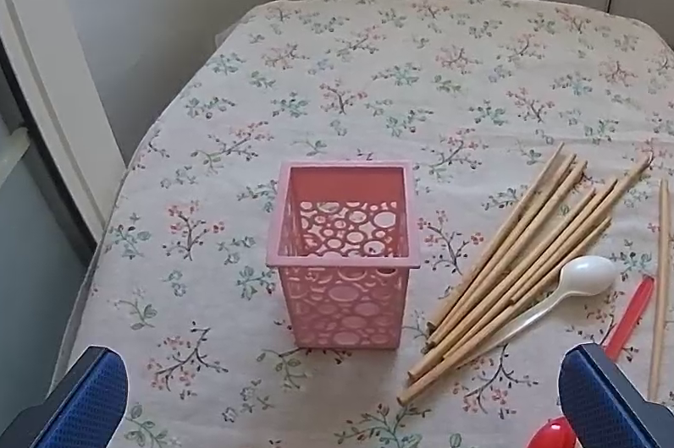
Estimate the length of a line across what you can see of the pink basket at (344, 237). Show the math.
Real size ≈ 11.7 cm
Edge pixels: (343, 347), (344, 162)
Size in the image = √((344 - 343)² + (347 - 162)²) = 185 px
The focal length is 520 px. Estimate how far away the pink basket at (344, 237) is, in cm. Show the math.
Distance from the camera = focal length · real size / size in the image = 520 · 11.7 / 185 = 32.9 cm
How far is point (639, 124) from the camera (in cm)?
48.9
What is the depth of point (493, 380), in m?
0.311
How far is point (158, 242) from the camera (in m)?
0.393
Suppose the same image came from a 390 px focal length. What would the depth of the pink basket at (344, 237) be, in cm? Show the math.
Distance from the camera = focal length · real size / size in the image = 390 · 11.7 / 185 = 24.7 cm
